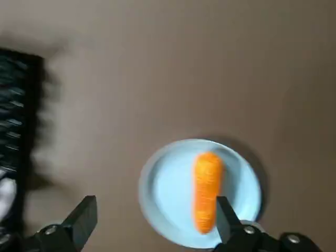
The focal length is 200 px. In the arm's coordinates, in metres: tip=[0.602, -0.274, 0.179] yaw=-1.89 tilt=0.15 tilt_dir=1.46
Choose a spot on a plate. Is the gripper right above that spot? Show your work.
Plate: pixel (162, 189)
Where the gripper would land: (179, 145)
Offset right in the image ≈ -0.028 m
Offset up in the image ≈ -0.078 m
Image right, in the arm's axes = (cos(yaw), sin(yaw)) = (cos(-1.89), sin(-1.89)) = (-0.314, -0.949)
Image up, in the arm's axes = (-sin(yaw), cos(yaw)) = (0.949, -0.314)
Move = offset right × image right + offset up × image up = -0.028 × (-0.314, -0.949) + (-0.078) × (0.949, -0.314) = (-0.065, 0.051) m
Goal = tip + move = (0.602, -0.274) + (-0.065, 0.051) = (0.537, -0.223) m
Distance to move = √((-0.065)² + 0.051²) = 0.083 m
Lined up (within 0.02 m)? 0.083 ≥ 0.02, so no
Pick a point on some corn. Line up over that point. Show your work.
Corn: pixel (206, 190)
Where the gripper would land: (179, 145)
Offset right in the image ≈ 0.042 m
Offset up in the image ≈ -0.057 m
Image right, in the arm's axes = (cos(yaw), sin(yaw)) = (cos(-1.89), sin(-1.89)) = (-0.314, -0.949)
Image up, in the arm's axes = (-sin(yaw), cos(yaw)) = (0.949, -0.314)
Move = offset right × image right + offset up × image up = 0.042 × (-0.314, -0.949) + (-0.057) × (0.949, -0.314) = (-0.067, -0.022) m
Goal = tip + move = (0.602, -0.274) + (-0.067, -0.022) = (0.535, -0.296) m
Distance to move = √((-0.067)² + (-0.022)²) = 0.071 m
Lined up already (within 0.02 m)? 0.071 ≥ 0.02, so no
